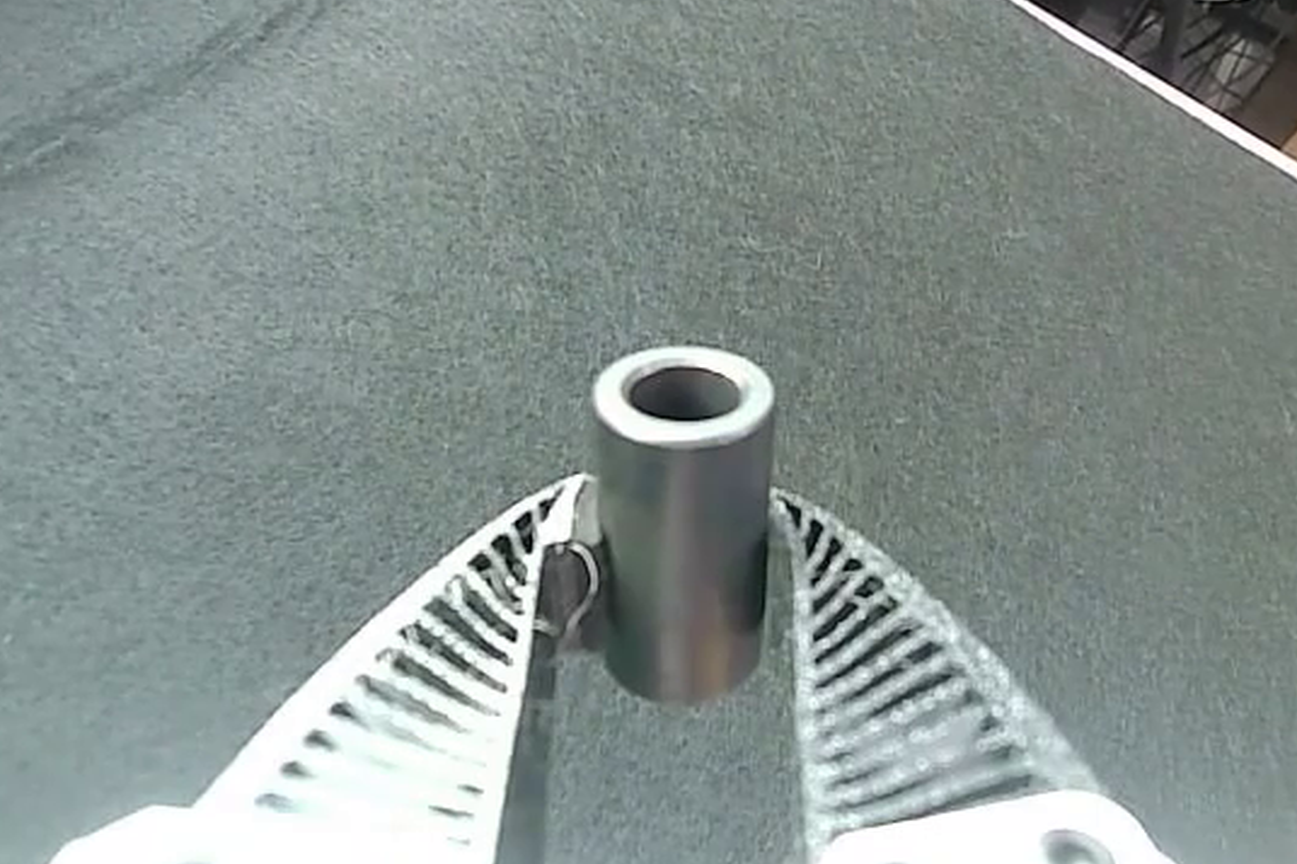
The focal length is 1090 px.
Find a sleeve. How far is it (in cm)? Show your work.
Location: (683, 579)
Opposite edges: (601, 525), (768, 525)
Size in pixels = 768 − 601 = 167 px
True size ≈ 1.7 cm
Distance from the camera = focal length × true size / size in pixels = 1090 × 1.7 / 167 = 11.1 cm
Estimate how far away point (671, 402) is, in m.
0.11
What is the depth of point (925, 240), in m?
0.31
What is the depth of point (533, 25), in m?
0.32
